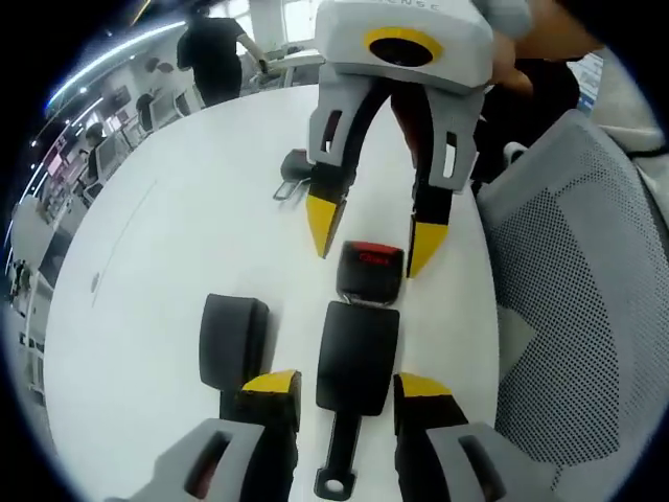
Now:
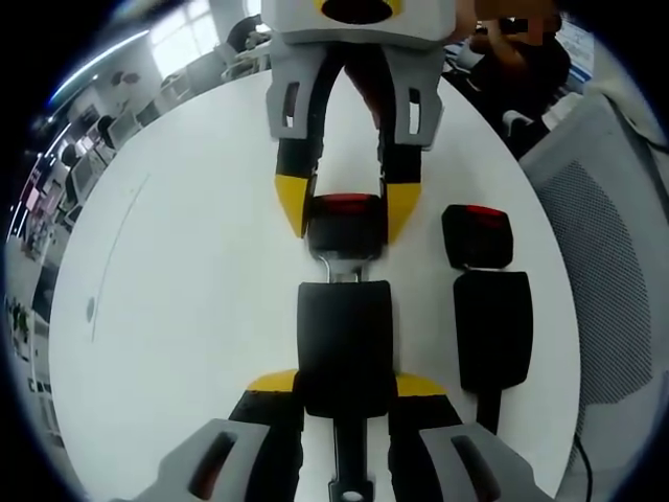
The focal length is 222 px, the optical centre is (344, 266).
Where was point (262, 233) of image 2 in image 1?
[214, 249]
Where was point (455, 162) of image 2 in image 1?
[387, 199]
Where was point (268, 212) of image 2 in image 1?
[222, 234]
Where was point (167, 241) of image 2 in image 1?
[158, 242]
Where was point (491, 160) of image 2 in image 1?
hidden
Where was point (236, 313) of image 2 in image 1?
[186, 301]
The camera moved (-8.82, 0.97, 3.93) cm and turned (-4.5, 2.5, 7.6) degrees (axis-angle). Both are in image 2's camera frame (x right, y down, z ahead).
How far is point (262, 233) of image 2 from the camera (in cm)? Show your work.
Match in image 1: (214, 249)
Lens distortion: too large to triangulate
Estimated depth ≈ 16.3 cm
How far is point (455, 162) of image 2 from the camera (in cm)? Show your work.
Match in image 1: (387, 199)
Lens distortion: too large to triangulate
Estimated depth ≈ 19.0 cm
